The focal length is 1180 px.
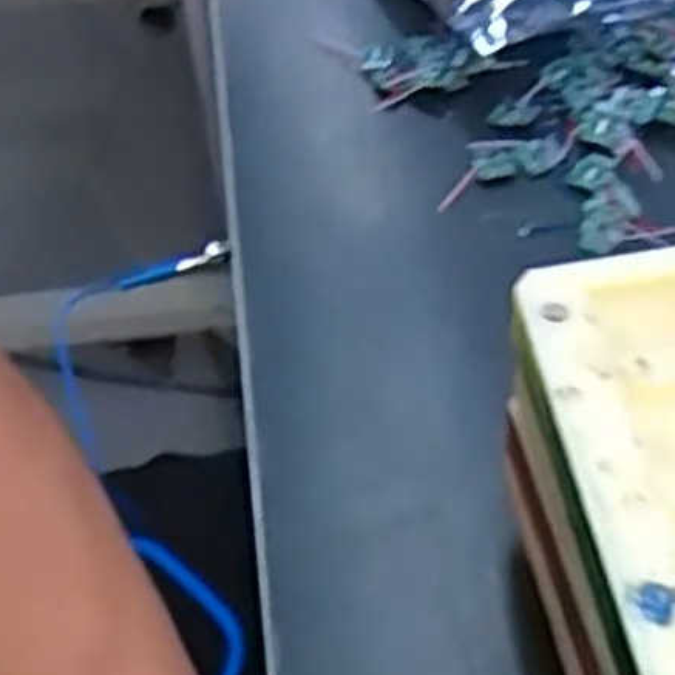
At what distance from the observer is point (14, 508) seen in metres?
0.33

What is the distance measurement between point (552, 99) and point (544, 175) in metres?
0.04

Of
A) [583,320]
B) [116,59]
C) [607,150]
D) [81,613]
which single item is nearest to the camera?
[583,320]

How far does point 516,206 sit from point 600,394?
0.22m

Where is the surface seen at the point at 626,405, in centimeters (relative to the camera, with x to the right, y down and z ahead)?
(6.9, 1.6, 28.1)

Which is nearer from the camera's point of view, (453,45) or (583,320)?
(583,320)

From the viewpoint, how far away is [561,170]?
0.49m

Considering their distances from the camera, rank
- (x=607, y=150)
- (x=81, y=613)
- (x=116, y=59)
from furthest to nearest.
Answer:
(x=116, y=59)
(x=607, y=150)
(x=81, y=613)

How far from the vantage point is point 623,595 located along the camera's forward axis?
0.25 m

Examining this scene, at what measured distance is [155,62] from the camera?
1.52 metres

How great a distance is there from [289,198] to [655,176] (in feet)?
0.53

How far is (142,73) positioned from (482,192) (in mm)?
1104

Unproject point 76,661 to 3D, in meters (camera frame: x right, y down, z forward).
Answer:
(-0.067, 0.083, 0.318)

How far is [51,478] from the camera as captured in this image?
346 millimetres

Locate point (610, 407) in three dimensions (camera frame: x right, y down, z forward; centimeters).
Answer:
(6.6, 1.6, 28.1)

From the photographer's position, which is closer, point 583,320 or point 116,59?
point 583,320

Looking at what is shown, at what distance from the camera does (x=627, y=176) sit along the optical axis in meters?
0.49

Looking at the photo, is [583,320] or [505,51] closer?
[583,320]

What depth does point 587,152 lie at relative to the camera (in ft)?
1.63

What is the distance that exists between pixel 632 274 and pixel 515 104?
22.9 centimetres

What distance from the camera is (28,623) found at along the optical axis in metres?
0.32

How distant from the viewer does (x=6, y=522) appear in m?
0.33

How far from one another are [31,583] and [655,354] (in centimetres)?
17.4
